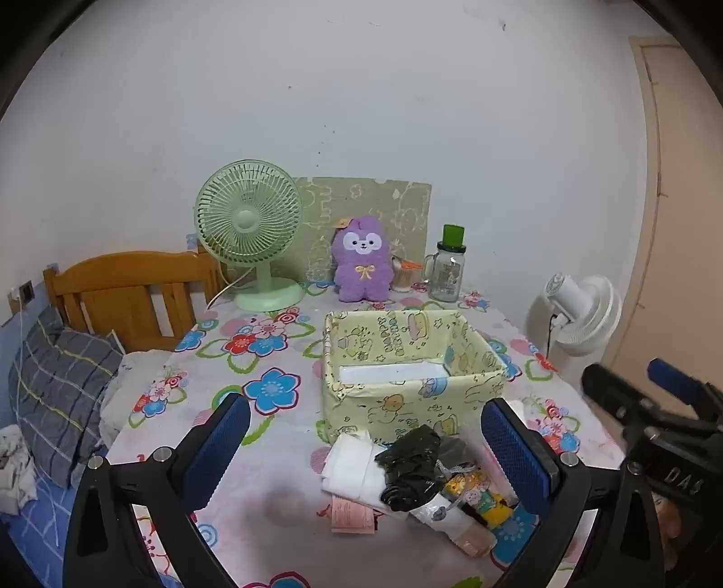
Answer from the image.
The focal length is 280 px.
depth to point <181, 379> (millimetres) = 363
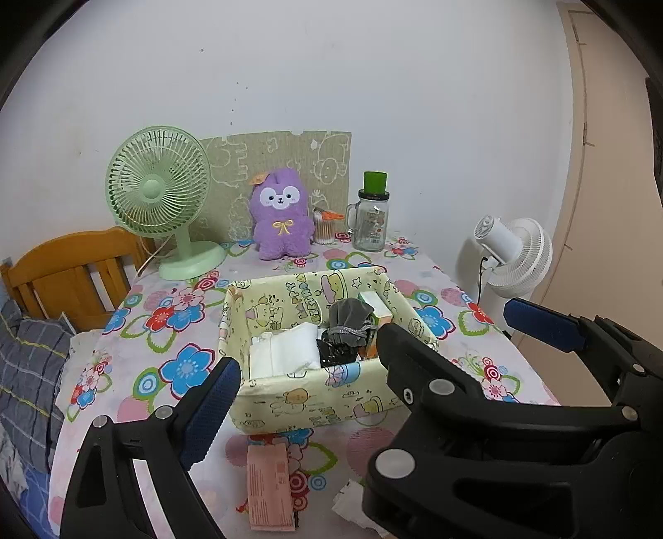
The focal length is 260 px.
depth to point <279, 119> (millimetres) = 511
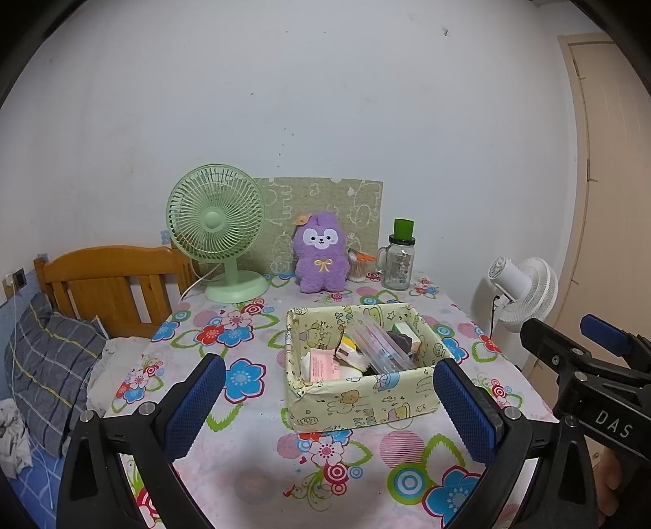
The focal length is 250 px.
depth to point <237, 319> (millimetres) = 512
